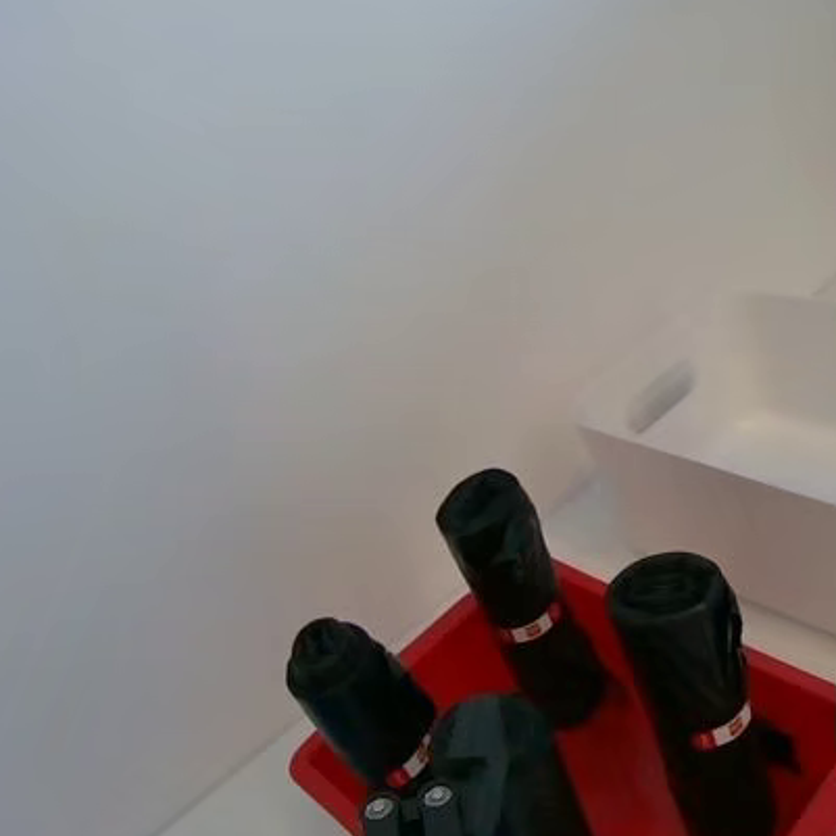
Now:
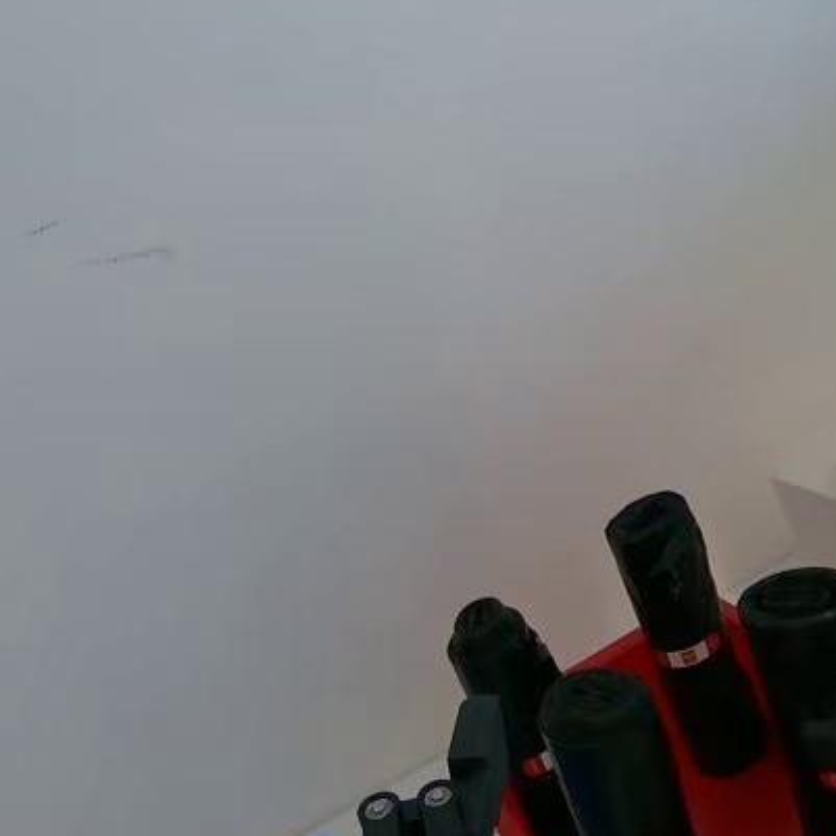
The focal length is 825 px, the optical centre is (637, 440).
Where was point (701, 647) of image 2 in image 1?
[544, 619]
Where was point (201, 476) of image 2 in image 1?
out of view
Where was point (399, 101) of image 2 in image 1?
[100, 15]
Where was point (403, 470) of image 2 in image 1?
[172, 466]
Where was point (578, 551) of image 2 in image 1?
[381, 518]
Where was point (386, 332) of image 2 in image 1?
[127, 310]
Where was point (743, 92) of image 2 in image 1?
[513, 5]
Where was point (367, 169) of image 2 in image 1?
[70, 108]
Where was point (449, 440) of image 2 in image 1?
[223, 425]
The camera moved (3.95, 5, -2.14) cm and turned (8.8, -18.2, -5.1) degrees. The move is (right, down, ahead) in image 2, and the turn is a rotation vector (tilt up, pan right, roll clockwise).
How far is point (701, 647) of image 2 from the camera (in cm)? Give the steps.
Same point in image 1: (544, 619)
Lens distortion: small
Corrected for the turn = (544, 619) rotated by (-8.8, 18.2, 5.1) degrees = (788, 764)
Shift in y = 764 - 647 = 117 px
Pixels from centre = 764 - 440 = 324 px
Depth = (focal length × move down - pixels from centre × move ahead) / shift = (825 × 5 - 324 × (-2.14)) / 117 = (4125 - (-693.36)) / 117 = 4818.36 / 117 = 41.2 cm
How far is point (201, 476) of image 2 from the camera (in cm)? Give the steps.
Same point in image 1: out of view, so can't triangulate
Depth ≈ 44.2 cm
